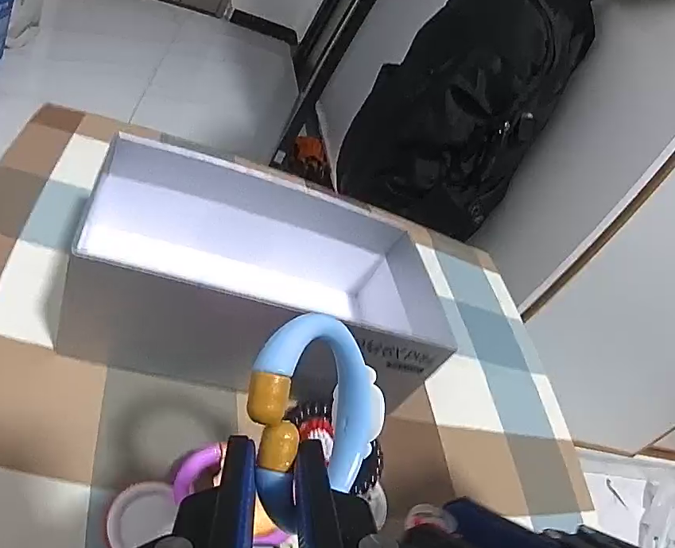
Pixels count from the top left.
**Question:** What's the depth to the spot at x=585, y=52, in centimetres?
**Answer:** Approximately 54.2cm.

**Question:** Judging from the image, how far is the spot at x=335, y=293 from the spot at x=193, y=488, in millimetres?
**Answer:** It's about 175mm.

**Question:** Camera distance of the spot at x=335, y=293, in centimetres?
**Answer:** About 32.0cm from the camera.

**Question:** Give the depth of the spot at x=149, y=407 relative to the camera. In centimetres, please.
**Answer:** Somewhere near 19.5cm.

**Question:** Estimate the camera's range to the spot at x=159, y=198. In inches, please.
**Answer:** Close to 9.9in.

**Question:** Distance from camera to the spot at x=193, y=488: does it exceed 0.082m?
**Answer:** yep

